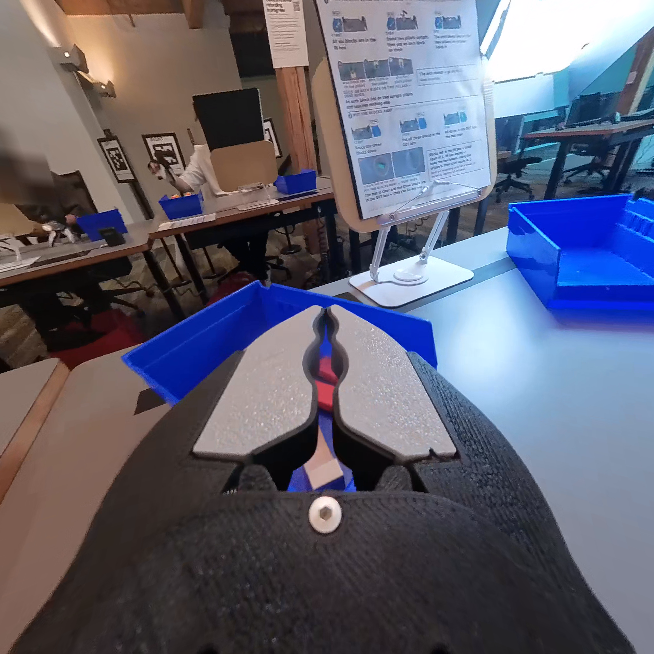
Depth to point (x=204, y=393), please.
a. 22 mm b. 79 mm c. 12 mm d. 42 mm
b
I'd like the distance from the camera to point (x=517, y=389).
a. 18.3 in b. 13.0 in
b
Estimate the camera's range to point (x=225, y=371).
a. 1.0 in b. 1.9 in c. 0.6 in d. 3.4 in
d
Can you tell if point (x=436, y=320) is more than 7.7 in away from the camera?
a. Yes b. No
a
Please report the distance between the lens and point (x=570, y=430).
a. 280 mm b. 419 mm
a
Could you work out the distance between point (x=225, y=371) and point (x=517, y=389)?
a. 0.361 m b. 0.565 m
a
